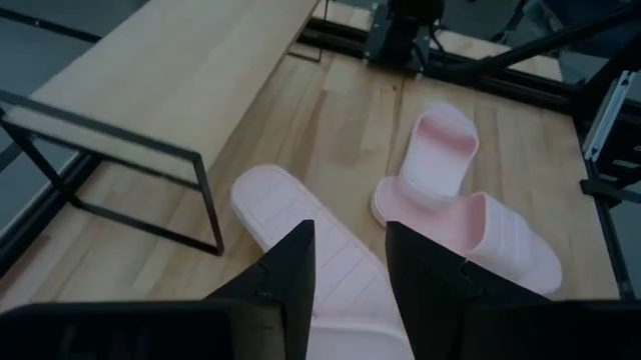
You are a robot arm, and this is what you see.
1. Compute the lateral displacement of the strapped slide at <477, 228> from the center of the fingertips. Round it.
Right 7 inches.
2. What is the remaining forward travel for the fingers to reach the strapped slide at <477, 228>? Round it.
10 inches.
